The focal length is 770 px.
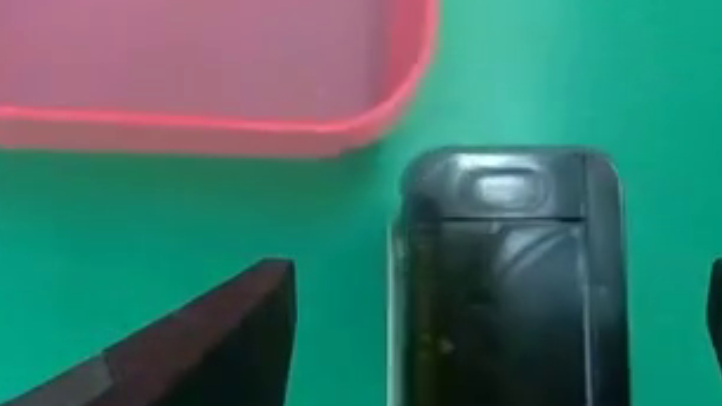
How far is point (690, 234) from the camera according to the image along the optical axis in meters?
0.187

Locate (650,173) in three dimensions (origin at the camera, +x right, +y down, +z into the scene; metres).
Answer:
(0.074, -0.008, 0.189)

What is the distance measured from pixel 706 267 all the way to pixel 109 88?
0.155 m

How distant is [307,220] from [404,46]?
49mm

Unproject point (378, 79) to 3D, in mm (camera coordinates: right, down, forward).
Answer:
(5, -31, 192)

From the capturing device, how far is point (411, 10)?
0.617 feet

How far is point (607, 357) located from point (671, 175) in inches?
3.87

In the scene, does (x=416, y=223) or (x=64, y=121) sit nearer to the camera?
(x=416, y=223)

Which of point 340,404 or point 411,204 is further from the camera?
point 340,404

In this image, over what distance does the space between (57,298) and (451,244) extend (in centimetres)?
11.8

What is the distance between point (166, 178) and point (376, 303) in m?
0.059

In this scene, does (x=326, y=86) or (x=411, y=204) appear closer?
(x=411, y=204)

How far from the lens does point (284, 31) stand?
194 mm

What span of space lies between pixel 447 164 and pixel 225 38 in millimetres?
102

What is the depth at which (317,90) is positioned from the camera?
0.633 ft

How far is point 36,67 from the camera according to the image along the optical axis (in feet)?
0.635

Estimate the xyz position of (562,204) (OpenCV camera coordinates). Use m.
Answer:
(0.029, 0.000, 0.108)

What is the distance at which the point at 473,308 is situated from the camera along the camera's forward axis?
4.16 inches

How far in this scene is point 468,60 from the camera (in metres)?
0.193

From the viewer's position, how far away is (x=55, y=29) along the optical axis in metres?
0.195

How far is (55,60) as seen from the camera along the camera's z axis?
19.4cm
